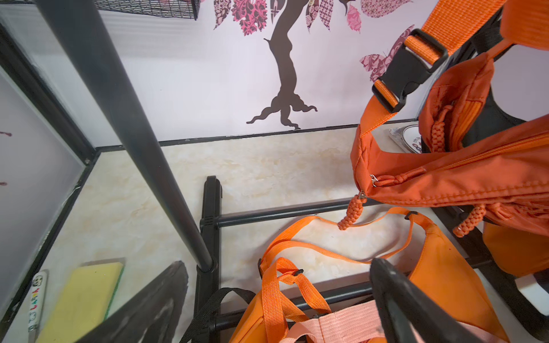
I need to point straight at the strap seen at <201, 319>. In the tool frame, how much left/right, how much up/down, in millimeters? 110 to the left, 227 down
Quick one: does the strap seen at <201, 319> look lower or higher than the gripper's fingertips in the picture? lower
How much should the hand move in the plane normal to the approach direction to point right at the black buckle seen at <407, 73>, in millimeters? 127 to the right, 78 up
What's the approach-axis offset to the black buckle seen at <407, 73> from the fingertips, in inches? 5.6
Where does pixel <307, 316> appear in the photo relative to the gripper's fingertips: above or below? below
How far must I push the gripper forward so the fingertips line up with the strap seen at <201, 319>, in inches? 3.6
